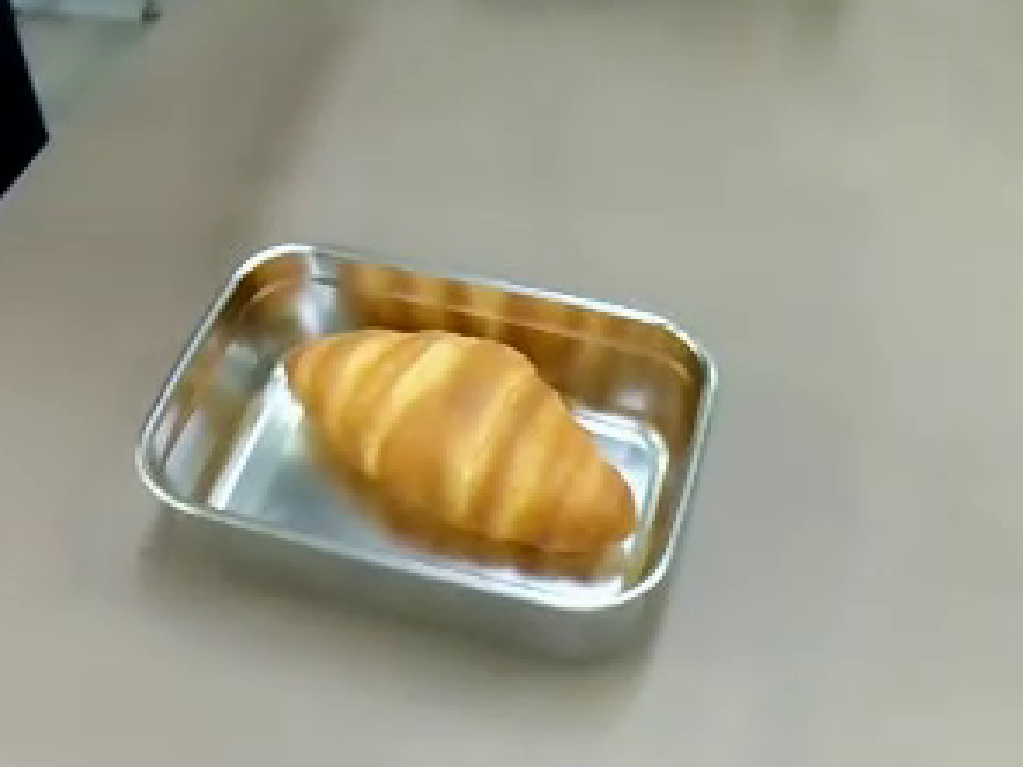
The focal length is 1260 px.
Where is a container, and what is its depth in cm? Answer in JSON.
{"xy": [282, 536], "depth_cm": 41.5}
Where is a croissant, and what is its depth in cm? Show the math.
Pixel: (445, 418)
Opposite edges: (289, 373), (621, 484)
Size in the image = √((621 − 289)² + (484 − 373)²) = 350 px
Actual size ≈ 13.1 cm
Depth = focal length × actual size ÷ size in the image = 1260 × 13.1 ÷ 350 = 47.2 cm
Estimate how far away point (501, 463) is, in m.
0.436
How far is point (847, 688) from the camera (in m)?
0.433
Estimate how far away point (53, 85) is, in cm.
205.2
